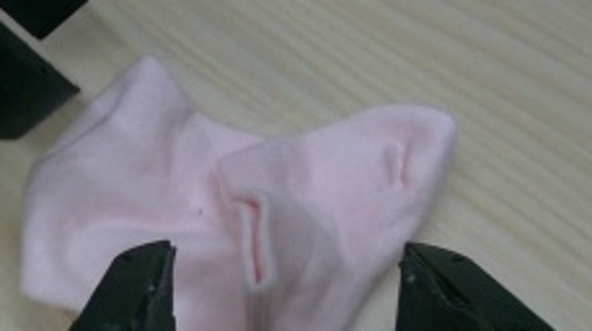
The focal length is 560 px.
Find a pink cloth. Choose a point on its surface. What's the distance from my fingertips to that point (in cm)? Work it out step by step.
Where the fingertips would meet: at (281, 283), depth ≈ 11.2 cm
Pink cloth: at (288, 213), depth ≈ 15.7 cm
Forward = object depth - fingertip depth = 15.7 - 11.2 = 4.5 cm
Right of the fingertips ≈ 0.5 cm
Down from the fingertips ≈ -1.7 cm
Distance = sqrt(forward^2 + right^2 + down^2) = sqrt(4.5^2 + 0.5^2 + (-1.7)^2) = 4.8 cm
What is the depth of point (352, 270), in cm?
16.2
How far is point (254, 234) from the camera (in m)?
0.154
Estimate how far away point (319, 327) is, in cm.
15.4
